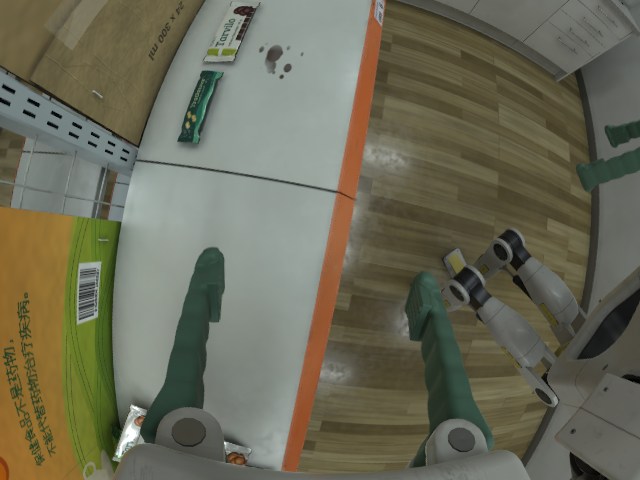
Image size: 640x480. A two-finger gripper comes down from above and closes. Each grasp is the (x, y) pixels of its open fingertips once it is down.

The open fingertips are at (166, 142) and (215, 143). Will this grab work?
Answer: No

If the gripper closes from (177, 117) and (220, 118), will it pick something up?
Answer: Yes

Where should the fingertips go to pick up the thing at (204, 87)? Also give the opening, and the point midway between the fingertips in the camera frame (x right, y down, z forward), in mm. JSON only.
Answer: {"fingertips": [[185, 104], [219, 106]], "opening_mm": 50, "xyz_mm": [-152, -174, 305]}

